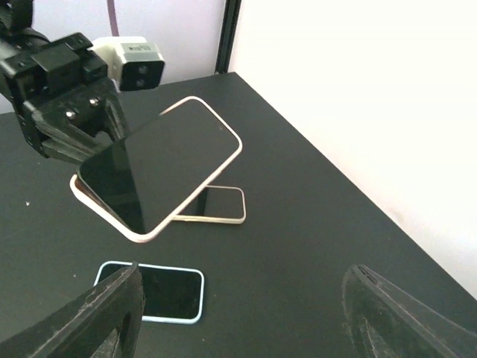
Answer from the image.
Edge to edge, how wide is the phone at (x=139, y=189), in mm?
~70 millimeters
